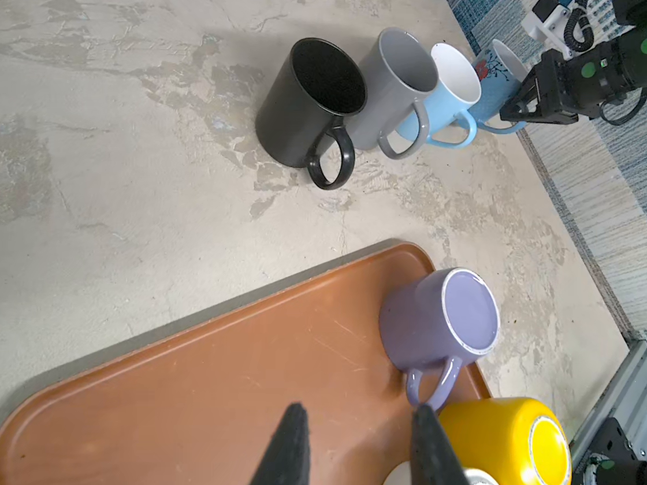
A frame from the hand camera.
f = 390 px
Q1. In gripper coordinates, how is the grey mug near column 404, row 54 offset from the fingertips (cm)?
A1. right 4.2 centimetres, up 3.3 centimetres and forward 40.4 centimetres

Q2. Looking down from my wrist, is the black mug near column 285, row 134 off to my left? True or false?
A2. true

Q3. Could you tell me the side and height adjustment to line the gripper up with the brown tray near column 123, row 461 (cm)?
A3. left 15.8 centimetres and down 16.2 centimetres

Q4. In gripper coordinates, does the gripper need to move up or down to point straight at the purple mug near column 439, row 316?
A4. down

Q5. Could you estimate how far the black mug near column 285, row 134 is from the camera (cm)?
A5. around 37.4 centimetres

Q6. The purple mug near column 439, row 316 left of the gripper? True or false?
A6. false

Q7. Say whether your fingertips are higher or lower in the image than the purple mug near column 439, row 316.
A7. lower

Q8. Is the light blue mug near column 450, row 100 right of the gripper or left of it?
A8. right

